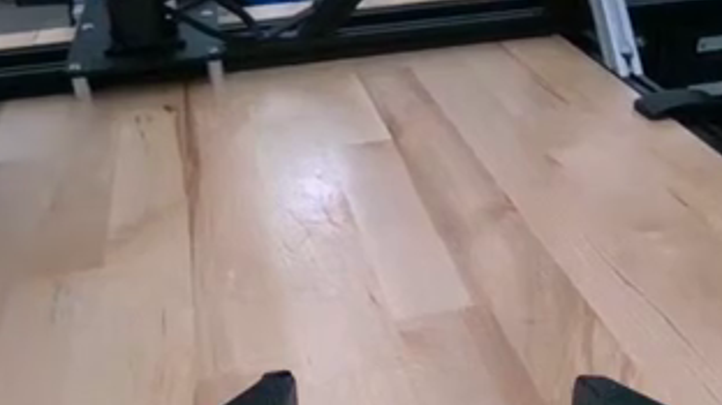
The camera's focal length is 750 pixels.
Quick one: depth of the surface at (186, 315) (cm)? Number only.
36.2
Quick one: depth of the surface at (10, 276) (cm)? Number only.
40.1
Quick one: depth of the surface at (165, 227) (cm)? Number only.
43.5
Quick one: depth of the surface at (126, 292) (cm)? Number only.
38.1
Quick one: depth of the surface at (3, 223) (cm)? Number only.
44.8
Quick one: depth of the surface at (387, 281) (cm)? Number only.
37.9
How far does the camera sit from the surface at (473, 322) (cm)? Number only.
34.6
